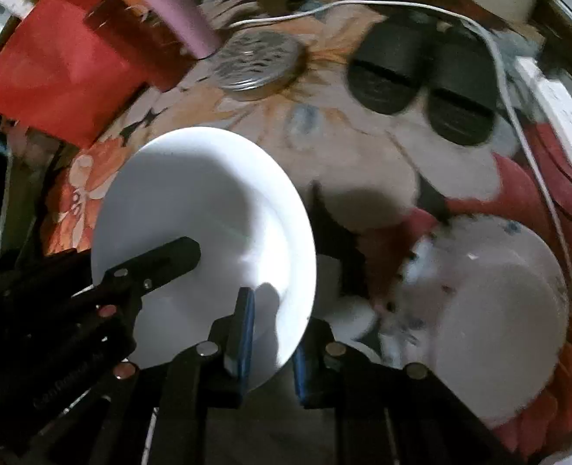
### i need the depth for pixel 339,357
Roughly is fine. Reply in plain English.
It's roughly 73 mm from the lens.

### Report the depth value at pixel 358,160. Roughly is fine. Reply in plain English.
Maybe 282 mm.

### Quick one: pixel 151,193 or pixel 222,289, which is farther out from the camera? Reply in plain English.
Pixel 222,289 is farther.

### Quick one: pixel 434,295 or pixel 412,79, which is farther out from the camera? Reply in plain English.
Pixel 412,79 is further.

### Work out how far pixel 222,289 is from pixel 434,295. Roughly is fine. Reply in plain English.
Around 179 mm, point to point.

### what depth is pixel 278,415 at
Roughly is fine. Reply in plain English.
It's about 240 mm away.

### Find the real distance, not the image one, between pixel 339,357 and pixel 412,79. Roughly is fine. Reply in plain English.
I'd say 306 mm.

